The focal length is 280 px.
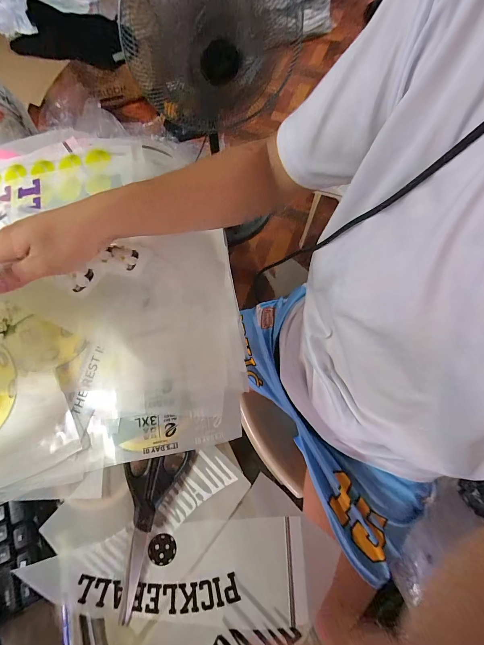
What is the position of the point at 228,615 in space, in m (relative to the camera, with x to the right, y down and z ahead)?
(-0.014, 0.287, 0.278)

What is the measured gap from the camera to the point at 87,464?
0.31 meters

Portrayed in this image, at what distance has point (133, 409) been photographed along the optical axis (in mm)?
310

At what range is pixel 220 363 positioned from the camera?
36.4 centimetres

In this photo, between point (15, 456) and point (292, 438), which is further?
point (292, 438)

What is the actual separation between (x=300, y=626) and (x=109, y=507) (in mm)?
224

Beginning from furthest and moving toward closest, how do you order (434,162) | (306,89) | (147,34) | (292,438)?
(306,89) → (147,34) → (292,438) → (434,162)

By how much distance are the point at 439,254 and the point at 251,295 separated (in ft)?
3.58

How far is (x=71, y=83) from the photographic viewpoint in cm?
153.4

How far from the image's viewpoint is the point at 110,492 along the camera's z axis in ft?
1.00

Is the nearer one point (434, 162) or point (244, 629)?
point (434, 162)

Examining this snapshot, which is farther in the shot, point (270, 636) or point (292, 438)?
point (292, 438)

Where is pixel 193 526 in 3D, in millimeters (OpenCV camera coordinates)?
(-53, 220, 306)

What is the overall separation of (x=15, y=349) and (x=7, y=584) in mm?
235

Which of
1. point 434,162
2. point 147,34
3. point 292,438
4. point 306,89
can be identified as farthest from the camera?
point 306,89

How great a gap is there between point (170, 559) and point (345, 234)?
394mm

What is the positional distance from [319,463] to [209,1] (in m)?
2.31

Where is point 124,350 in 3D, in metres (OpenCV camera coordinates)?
(-0.133, 0.031, 0.322)

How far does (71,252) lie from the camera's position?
10.39 inches

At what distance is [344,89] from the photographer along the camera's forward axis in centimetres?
23.2

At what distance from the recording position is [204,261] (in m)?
0.40

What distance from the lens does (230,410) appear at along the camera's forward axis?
0.35m

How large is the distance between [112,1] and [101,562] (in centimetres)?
250.5
